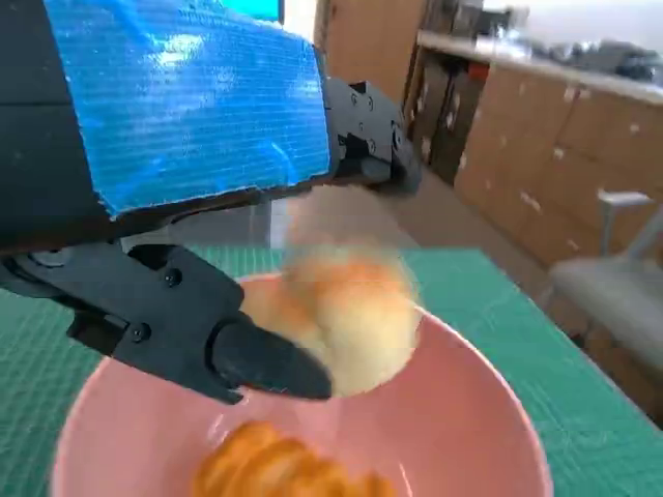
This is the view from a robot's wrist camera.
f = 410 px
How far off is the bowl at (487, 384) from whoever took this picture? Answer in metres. 0.21
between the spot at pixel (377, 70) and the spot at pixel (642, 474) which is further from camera spot at pixel (377, 70)
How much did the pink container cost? I can't tell that from the photo.
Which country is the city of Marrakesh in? Marrakesh is in Morocco.
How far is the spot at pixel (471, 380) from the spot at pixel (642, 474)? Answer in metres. 0.17
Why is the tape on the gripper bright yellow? The tape is actually blue.
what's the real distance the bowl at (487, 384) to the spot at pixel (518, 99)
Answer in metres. 2.28
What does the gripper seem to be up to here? It seems to be moving a bread-like item into or out of a pink container.
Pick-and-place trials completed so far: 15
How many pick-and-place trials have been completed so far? 15 trials
